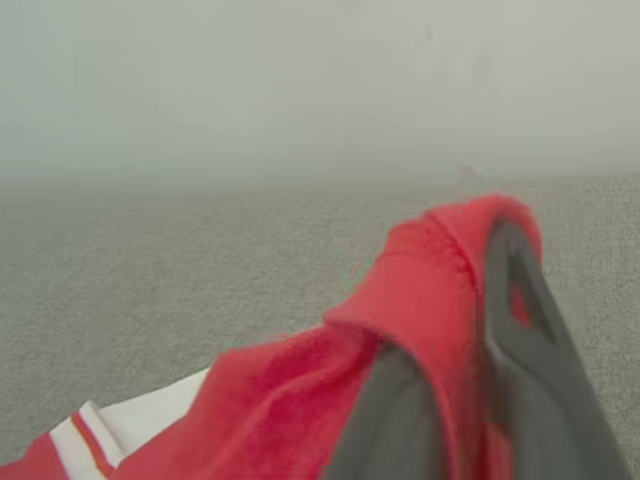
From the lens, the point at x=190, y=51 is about 51.4cm away.
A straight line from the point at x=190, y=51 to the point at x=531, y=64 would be 25.0cm long.
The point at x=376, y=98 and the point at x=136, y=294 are 21.1cm apart.
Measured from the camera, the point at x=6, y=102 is 61.3cm away.
